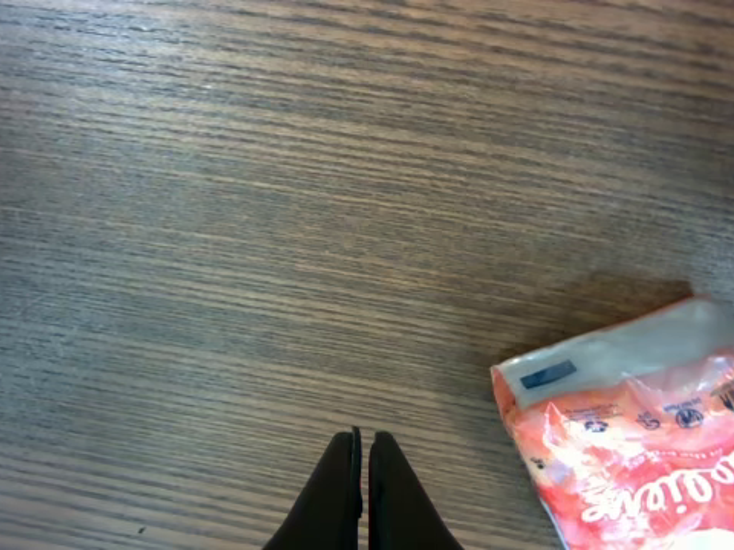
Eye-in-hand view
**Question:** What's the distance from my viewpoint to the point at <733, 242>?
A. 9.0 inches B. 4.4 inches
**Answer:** B. 4.4 inches

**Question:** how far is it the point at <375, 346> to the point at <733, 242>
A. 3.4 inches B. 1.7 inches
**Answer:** A. 3.4 inches

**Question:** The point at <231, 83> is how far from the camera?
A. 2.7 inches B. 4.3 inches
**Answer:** B. 4.3 inches

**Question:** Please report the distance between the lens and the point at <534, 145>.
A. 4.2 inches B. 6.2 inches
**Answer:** A. 4.2 inches

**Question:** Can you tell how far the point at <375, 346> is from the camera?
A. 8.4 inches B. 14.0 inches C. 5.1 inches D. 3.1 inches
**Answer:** C. 5.1 inches

